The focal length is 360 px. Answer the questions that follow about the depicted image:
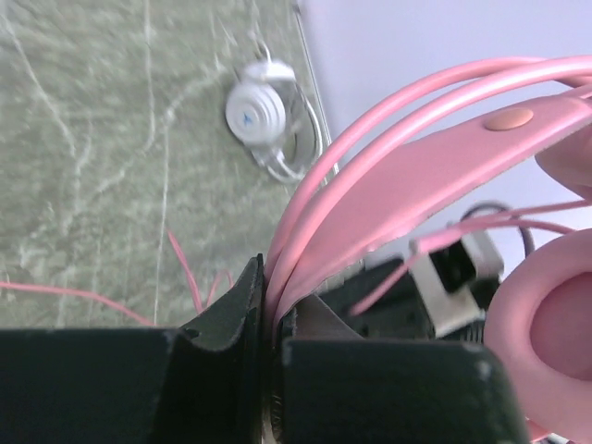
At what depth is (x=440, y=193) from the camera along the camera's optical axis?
0.087 meters

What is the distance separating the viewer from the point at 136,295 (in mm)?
433

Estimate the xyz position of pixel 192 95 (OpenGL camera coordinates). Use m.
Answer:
(-0.152, 0.192, -0.538)

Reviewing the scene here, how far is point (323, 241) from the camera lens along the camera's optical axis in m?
0.097

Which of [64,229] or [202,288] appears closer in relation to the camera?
[64,229]

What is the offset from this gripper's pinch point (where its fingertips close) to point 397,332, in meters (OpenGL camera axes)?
(0.075, -0.055, -0.093)

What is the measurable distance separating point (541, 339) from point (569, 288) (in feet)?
0.101

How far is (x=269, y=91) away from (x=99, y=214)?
28.4 cm

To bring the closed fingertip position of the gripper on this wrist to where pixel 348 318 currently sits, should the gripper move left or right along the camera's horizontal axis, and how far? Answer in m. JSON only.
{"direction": "right", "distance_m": 0.042}

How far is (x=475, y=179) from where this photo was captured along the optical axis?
0.085m

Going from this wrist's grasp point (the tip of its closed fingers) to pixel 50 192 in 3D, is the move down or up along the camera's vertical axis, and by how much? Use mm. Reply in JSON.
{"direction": "up", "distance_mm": 51}

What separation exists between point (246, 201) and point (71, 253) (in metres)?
0.268

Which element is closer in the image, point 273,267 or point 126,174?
point 273,267

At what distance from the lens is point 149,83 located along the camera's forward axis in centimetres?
48.6

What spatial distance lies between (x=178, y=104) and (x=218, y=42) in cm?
15.6

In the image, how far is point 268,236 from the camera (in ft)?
2.013

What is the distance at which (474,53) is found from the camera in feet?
2.103

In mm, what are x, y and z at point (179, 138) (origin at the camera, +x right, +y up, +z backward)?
(-162, 122, -510)

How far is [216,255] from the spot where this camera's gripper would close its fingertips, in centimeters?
39.6

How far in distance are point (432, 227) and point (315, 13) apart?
54.3 cm

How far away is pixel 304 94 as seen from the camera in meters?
0.745

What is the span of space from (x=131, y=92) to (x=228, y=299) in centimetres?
45.6

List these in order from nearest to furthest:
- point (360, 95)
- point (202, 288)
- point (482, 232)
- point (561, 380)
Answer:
1. point (561, 380)
2. point (482, 232)
3. point (202, 288)
4. point (360, 95)

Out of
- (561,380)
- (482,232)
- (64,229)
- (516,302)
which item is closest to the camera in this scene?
(561,380)

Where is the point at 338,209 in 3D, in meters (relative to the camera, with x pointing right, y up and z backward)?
(0.012, 0.004, -0.101)

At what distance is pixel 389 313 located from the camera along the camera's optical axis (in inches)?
9.82
